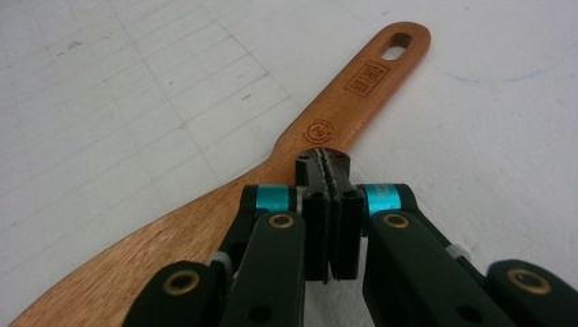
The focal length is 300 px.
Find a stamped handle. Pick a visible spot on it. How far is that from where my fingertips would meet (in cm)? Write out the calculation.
Where the fingertips would meet: pixel (312, 180), depth ≈ 11.2 cm
Stamped handle: pixel (330, 124), depth ≈ 10.7 cm
Forward = object depth - fingertip depth = 10.7 - 11.2 = -0.5 cm
Right of the fingertips ≈ 0.6 cm
Down from the fingertips ≈ -2.0 cm
Straight-line distance = √(forward² + right² + down²) = √((-0.5)² + 0.6² + (-2.0)²) = 2.1 cm
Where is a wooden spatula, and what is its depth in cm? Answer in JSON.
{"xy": [89, 300], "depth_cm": 8.8}
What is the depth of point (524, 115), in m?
0.116
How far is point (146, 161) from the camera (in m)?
0.131
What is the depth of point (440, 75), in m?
0.132
